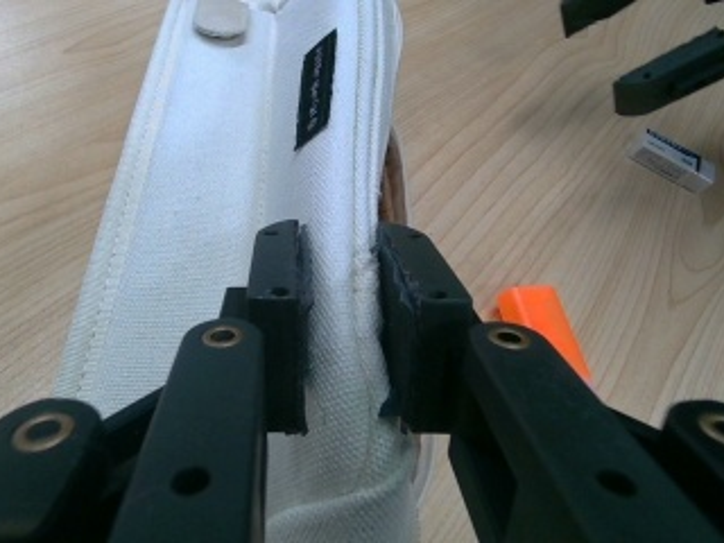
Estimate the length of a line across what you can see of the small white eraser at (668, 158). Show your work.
Real span ≈ 4.7 cm
Edges: (635, 142), (714, 182)
Span in the image = √((714 - 635)² + (182 - 142)²) = 89 px
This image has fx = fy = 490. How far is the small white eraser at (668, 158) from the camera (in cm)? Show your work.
Depth = focal length · real span / span in the image = 490 · 4.7 / 89 = 25.9 cm
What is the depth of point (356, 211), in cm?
11.8
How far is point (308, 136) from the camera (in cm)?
14.7
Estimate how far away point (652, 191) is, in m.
0.270
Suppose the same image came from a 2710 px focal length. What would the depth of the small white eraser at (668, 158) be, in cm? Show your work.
Depth = focal length · real span / span in the image = 2710 · 4.7 / 89 = 143.1 cm
